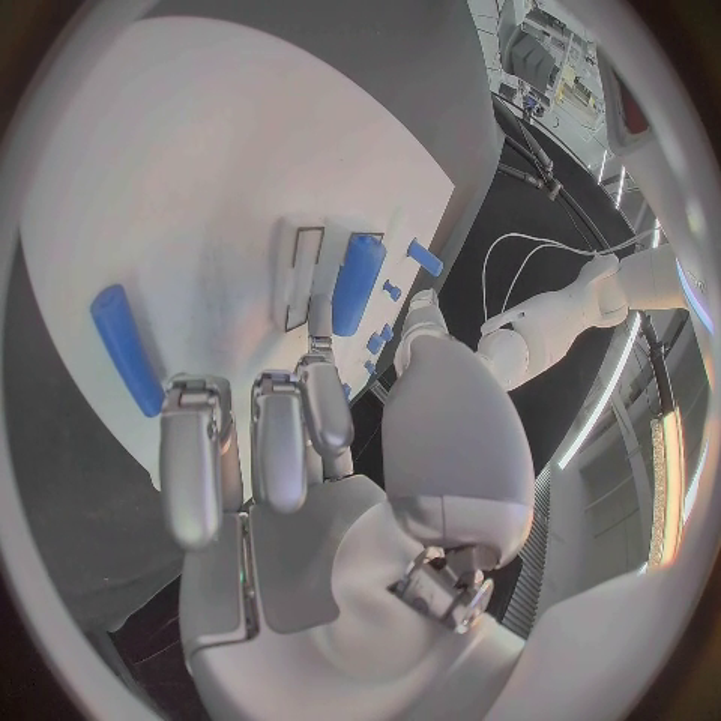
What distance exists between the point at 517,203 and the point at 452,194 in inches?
18.73

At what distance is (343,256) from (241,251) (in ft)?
0.201

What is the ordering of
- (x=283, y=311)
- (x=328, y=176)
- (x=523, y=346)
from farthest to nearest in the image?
1. (x=523, y=346)
2. (x=283, y=311)
3. (x=328, y=176)

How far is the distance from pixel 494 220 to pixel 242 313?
2.521ft

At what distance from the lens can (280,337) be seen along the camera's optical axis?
14.2 centimetres

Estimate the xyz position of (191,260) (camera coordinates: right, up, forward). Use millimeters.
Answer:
(-67, 33, 65)

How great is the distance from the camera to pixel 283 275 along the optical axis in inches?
4.18

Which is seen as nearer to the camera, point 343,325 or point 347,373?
point 343,325

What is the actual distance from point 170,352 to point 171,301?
0.88 inches

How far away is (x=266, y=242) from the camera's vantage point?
92 millimetres

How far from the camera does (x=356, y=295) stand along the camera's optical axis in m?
0.137

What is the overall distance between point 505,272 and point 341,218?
699 millimetres

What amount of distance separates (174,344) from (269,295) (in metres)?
0.057

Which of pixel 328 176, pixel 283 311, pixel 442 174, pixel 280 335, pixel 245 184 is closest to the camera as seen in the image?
pixel 245 184

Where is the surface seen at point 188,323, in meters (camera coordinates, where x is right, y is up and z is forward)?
(-0.078, 0.014, 0.078)

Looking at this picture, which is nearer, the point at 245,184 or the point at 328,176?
the point at 245,184

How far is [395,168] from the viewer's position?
13.2 cm

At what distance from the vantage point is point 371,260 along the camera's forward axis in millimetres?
125

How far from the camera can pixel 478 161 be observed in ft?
0.885

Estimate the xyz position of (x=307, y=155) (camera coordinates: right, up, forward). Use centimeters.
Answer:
(-2.2, 8.0, 7.9)

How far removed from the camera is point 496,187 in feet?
1.578

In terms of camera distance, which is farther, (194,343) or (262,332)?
(262,332)

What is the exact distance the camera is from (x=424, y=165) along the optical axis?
158 millimetres
